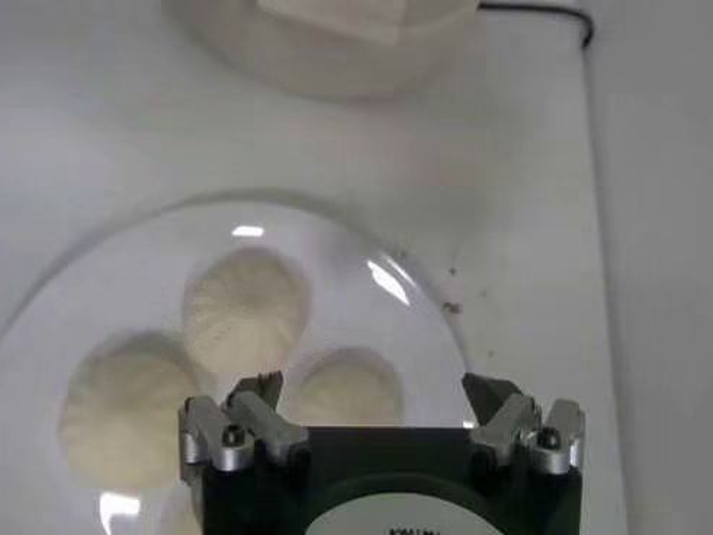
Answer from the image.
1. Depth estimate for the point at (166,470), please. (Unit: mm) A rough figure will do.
around 262 mm
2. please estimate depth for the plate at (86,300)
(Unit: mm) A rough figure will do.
around 298 mm
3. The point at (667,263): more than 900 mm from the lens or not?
no
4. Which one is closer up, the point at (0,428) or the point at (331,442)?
the point at (331,442)
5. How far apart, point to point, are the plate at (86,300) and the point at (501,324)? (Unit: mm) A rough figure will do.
around 300 mm
